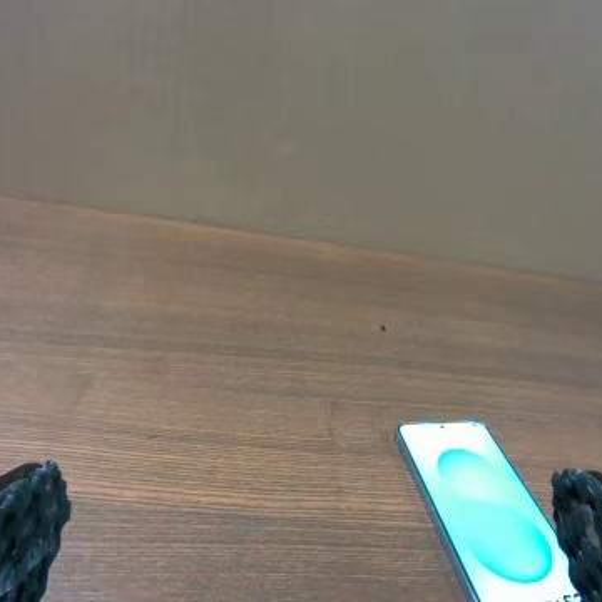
sideways and up-down end effector shift to the phone (cm): right by 10.1 and down by 17.8
the phone approach-axis distance ahead of gripper (cm): 14.4
